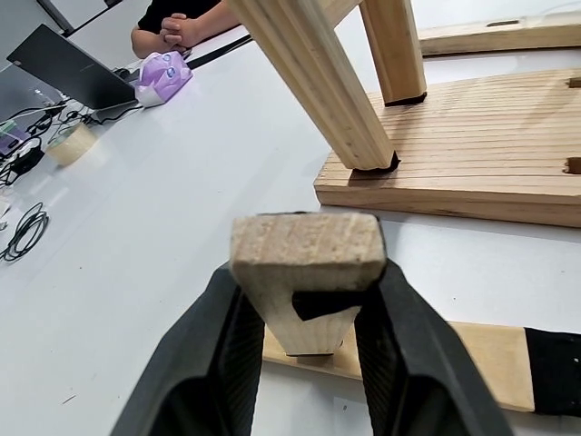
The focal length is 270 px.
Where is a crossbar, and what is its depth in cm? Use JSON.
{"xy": [304, 242], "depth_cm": 5.8}
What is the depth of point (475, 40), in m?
0.292
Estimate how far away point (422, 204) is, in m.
0.199
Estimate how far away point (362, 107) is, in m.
0.168
